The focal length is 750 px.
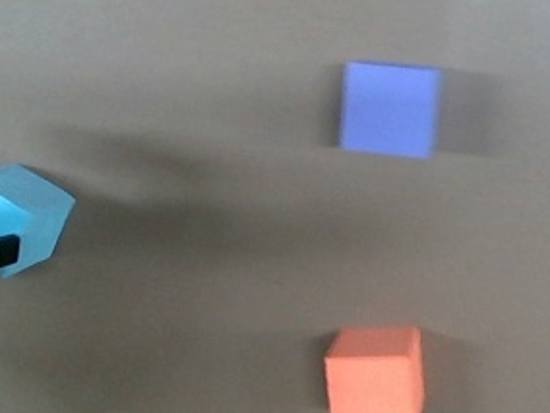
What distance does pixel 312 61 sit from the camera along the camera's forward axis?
0.570 meters

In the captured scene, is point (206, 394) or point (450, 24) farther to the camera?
point (206, 394)

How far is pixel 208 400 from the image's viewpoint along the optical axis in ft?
2.189

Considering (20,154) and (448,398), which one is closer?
(448,398)

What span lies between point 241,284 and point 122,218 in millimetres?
112

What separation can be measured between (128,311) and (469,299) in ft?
0.944

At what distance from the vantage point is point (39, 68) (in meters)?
0.636

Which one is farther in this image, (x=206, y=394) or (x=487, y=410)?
(x=206, y=394)

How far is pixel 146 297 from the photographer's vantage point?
2.165ft

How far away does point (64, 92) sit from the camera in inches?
24.99

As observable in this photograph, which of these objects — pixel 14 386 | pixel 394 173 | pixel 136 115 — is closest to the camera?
pixel 394 173

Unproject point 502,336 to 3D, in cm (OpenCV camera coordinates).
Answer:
(17.9, 10.3, 57.9)

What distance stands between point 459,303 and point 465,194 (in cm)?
8.8

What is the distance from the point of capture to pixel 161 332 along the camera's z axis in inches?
26.14

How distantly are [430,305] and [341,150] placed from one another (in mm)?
142

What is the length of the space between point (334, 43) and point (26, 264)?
296 millimetres

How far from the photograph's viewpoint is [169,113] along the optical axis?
0.613 meters

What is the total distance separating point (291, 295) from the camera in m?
0.622

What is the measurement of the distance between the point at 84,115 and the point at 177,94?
3.25 inches

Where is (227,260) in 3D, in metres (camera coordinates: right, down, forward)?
(-0.037, 0.044, 0.631)

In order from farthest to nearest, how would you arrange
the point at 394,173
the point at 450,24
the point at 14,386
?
1. the point at 14,386
2. the point at 394,173
3. the point at 450,24

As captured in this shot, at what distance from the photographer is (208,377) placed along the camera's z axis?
66.2 cm

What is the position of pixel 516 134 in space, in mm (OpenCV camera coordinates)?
(179, -53, 538)
